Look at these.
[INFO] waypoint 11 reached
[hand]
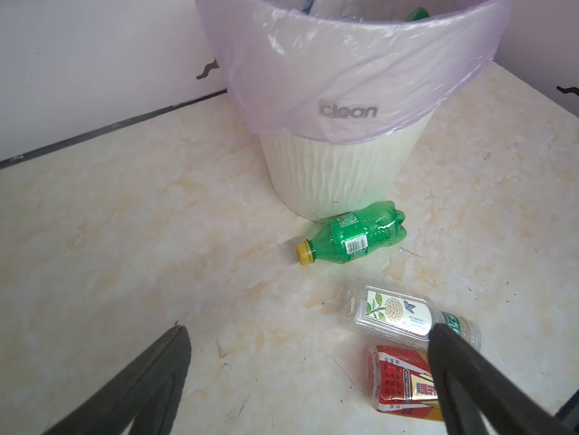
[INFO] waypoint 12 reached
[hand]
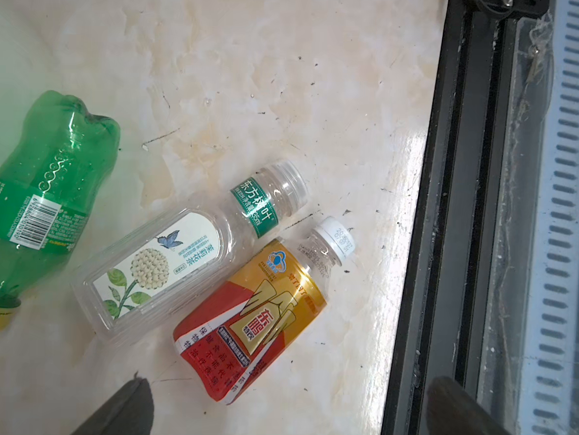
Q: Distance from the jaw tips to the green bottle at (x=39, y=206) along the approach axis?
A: 0.136 m
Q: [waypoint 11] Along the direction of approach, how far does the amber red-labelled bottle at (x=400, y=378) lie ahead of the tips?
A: 0.098 m
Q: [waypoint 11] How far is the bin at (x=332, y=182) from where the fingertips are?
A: 0.231 m
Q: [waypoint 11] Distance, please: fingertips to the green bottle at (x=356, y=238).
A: 0.263 m
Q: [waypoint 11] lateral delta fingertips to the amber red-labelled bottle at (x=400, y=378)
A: Right 0.100 m
